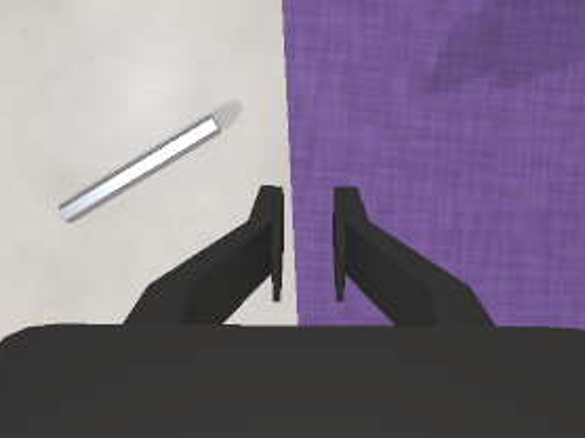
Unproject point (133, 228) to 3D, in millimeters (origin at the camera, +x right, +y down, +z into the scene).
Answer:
(-54, 3, 213)

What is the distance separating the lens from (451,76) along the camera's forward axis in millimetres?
213

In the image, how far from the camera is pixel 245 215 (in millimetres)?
214

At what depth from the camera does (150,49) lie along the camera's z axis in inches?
8.14

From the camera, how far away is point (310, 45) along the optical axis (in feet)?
0.687

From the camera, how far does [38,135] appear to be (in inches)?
8.20

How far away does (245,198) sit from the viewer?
0.702ft

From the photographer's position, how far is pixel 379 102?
0.213 meters

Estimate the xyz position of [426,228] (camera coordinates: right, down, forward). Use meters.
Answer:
(0.046, 0.003, 0.218)

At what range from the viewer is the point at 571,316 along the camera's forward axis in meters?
0.224

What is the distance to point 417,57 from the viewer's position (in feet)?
0.694
